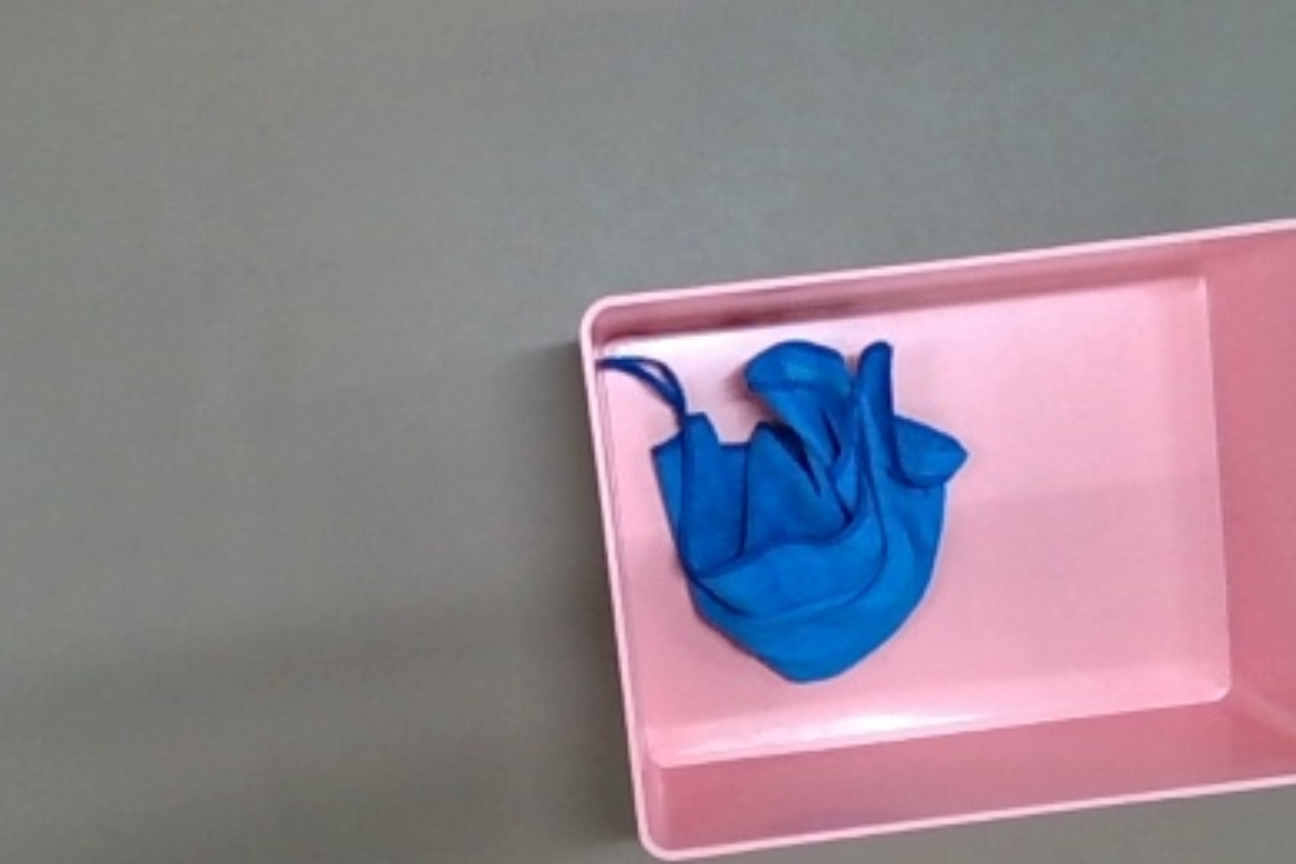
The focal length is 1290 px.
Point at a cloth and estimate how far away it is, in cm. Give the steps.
Location: (802, 506)
Opposite edges: (765, 347), (876, 654)
Size in the image = √((876 − 765)² + (654 − 347)²) = 326 px
Physical size ≈ 15.7 cm
Distance = focal length × physical size / size in the image = 1290 × 15.7 / 326 = 62.1 cm
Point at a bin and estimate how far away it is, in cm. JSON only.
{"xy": [975, 792], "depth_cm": 58.5}
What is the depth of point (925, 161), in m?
0.618
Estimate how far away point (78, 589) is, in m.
0.637
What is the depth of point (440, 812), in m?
0.654
